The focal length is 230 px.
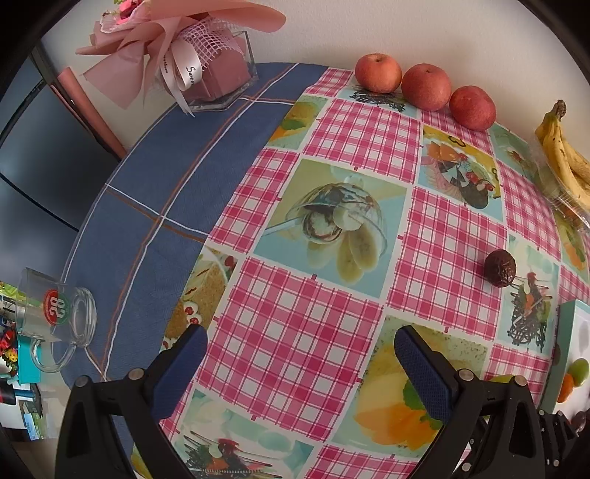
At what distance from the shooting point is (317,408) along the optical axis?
0.492 feet

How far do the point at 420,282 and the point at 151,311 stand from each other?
0.259 metres

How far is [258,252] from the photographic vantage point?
198mm

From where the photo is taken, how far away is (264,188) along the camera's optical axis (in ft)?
0.725

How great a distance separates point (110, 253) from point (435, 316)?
37.8 cm

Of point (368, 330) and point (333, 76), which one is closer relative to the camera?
point (368, 330)

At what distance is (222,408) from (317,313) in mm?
119

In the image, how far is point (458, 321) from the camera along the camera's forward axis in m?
0.156

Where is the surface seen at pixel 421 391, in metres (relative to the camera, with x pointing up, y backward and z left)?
(-0.055, -0.072, -0.051)

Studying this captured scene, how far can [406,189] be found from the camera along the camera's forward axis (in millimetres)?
201

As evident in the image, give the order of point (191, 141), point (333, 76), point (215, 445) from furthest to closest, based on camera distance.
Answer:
point (333, 76), point (191, 141), point (215, 445)

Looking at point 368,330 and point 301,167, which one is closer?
point 368,330

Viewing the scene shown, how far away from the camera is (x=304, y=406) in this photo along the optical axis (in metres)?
0.151

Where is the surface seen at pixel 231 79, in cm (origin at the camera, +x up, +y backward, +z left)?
(28.9, -26.7, 10.8)

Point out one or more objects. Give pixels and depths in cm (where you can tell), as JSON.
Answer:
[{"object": "dark wrinkled fruit", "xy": [500, 267]}, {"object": "tabletop", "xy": [295, 317], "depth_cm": 17.7}]

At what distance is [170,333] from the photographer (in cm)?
18.3

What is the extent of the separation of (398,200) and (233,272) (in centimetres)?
16.8

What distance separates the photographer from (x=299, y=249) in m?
0.195
